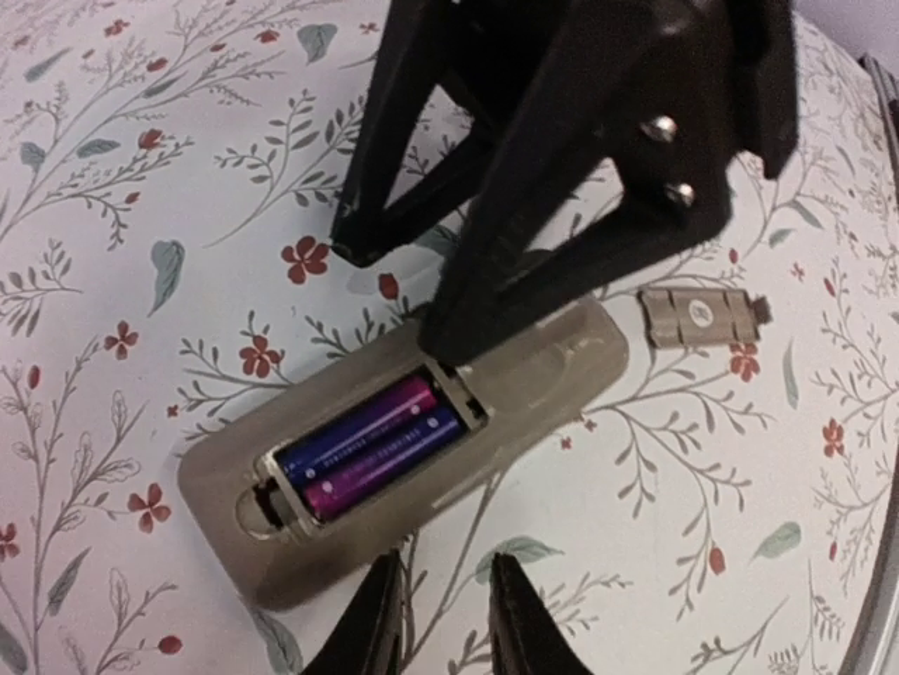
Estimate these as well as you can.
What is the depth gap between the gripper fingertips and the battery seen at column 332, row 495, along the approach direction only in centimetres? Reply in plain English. I'd say 1.9 cm.
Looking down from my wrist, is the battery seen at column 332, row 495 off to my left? Yes
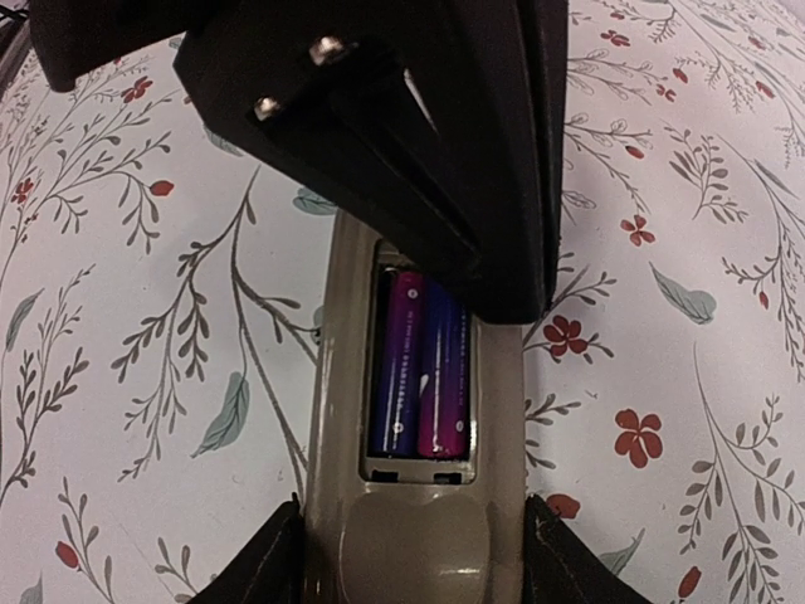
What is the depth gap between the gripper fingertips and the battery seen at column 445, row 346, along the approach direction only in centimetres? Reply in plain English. I'd say 1.7 cm.
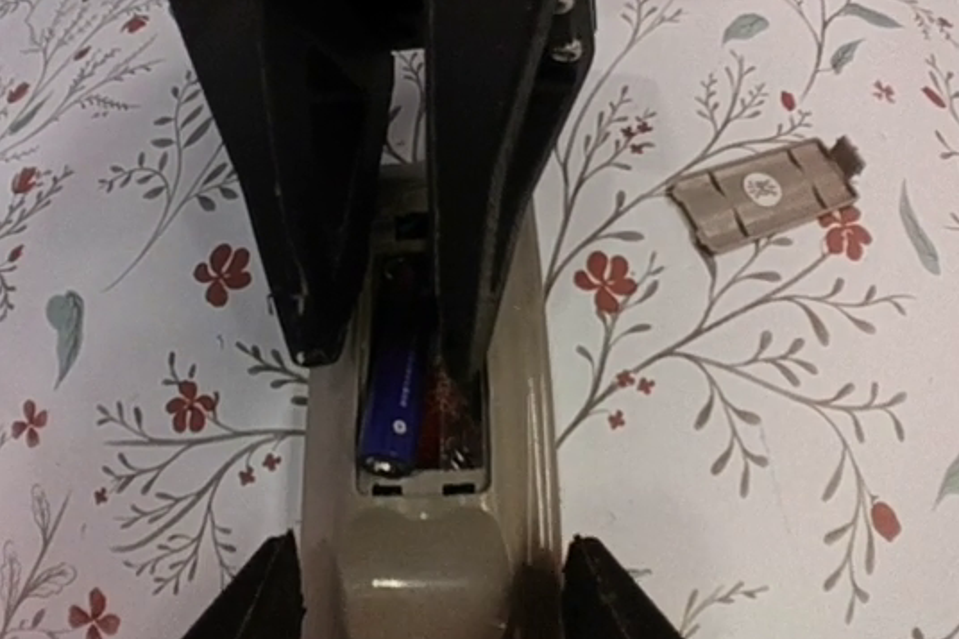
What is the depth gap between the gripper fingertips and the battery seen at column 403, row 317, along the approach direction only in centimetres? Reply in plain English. I'd say 3.7 cm.
